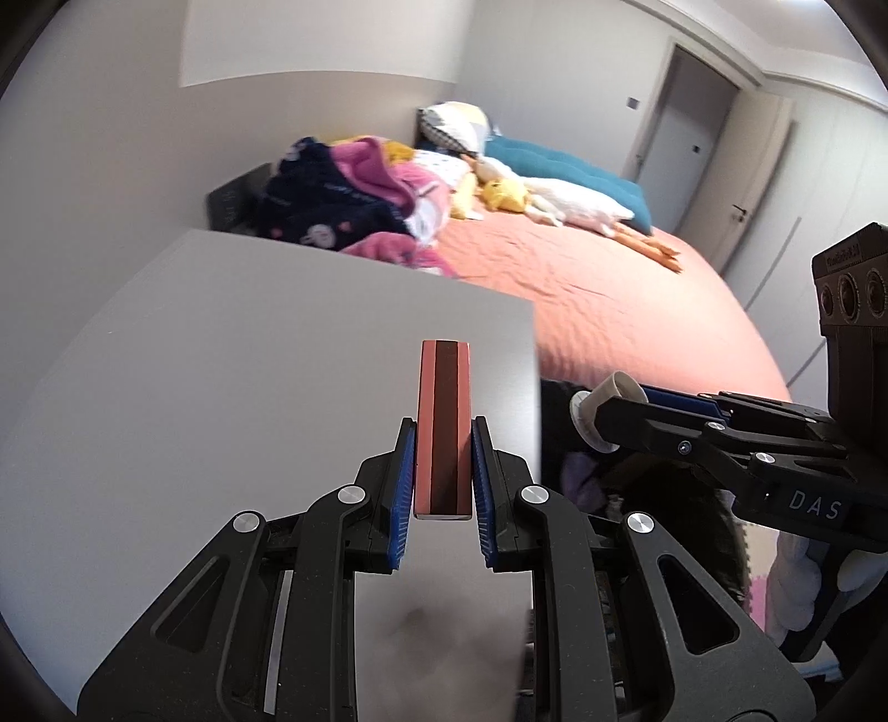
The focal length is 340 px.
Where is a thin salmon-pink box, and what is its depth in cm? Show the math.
Pixel: (444, 427)
Edges: (417, 430), (471, 430)
Apparent size = 471 - 417 = 54 px
Actual size ≈ 1.8 cm
Depth = focal length × actual size / apparent size = 340 × 1.8 / 54 = 11.3 cm
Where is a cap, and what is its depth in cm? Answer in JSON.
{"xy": [600, 391], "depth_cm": 13.2}
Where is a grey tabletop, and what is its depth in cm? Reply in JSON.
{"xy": [250, 389], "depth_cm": 23.5}
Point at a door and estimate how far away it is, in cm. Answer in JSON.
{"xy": [689, 122], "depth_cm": 249.2}
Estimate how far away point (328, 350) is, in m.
0.279
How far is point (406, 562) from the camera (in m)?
0.176
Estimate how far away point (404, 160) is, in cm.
77.9
